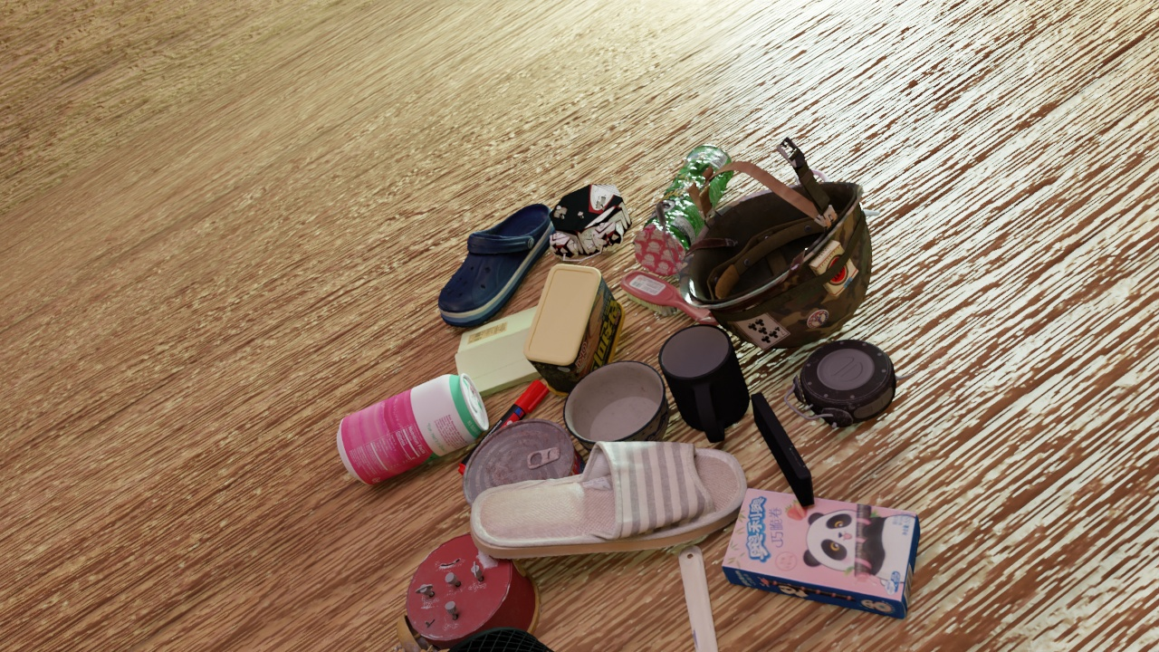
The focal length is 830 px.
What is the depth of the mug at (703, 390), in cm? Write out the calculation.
Edges: (674, 332), (722, 441)
True span parallel to the image plane ≈ 12.4 cm
Span in pixels = √((722 − 674)² + (441 − 332)²) = 119 px
Distance = focal length × true span / span in pixels = 830 × 12.4 / 119 = 86.5 cm
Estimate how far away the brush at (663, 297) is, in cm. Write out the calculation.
Edges: (623, 277), (716, 323)
True span parallel to the image plane ≈ 12.9 cm
Span in pixels = √((716 − 623)² + (323 − 277)²) = 104 px
Distance = focal length × true span / span in pixels = 830 × 12.9 / 104 = 103.0 cm
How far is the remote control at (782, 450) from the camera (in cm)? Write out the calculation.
Edges: (752, 394), (813, 503)
True span parallel to the image plane ≈ 12.1 cm
Span in pixels = √((813 − 752)² + (503 − 394)²) = 125 px
Distance = focal length × true span / span in pixels = 830 × 12.1 / 125 = 80.3 cm
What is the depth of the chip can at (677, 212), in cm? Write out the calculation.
Edges: (719, 147), (647, 270)
True span parallel to the image plane ≈ 19.0 cm
Span in pixels = √((719 − 647)² + (270 − 147)²) = 143 px
Distance = focal length × true span / span in pixels = 830 × 19.0 / 143 = 110.3 cm
